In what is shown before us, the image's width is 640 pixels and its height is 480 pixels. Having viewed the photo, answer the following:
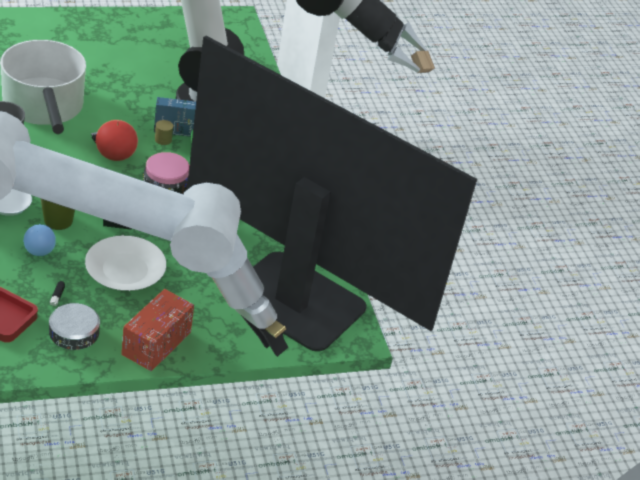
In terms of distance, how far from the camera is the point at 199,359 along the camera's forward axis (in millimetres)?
2212

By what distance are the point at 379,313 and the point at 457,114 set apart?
1.069 m

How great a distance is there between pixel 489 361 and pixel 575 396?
0.250 meters

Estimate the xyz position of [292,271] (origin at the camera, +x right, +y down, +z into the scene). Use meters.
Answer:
(-0.048, 0.055, 2.275)

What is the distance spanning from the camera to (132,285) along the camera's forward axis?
7.574 ft

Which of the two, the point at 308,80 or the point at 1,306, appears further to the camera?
the point at 308,80

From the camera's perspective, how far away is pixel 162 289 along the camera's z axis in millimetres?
2327

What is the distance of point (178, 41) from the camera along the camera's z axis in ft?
9.637

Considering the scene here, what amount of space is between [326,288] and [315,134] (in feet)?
1.215

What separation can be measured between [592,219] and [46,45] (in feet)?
6.708

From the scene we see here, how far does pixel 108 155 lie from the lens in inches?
100.24

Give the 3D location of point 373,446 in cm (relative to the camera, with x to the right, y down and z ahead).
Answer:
(13.5, 52.3, 327.0)

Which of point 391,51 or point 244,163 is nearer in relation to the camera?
point 244,163

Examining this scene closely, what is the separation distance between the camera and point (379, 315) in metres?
3.632

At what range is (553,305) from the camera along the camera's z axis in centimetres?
377.5

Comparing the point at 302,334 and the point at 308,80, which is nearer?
the point at 302,334

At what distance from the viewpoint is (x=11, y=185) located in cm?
178.6
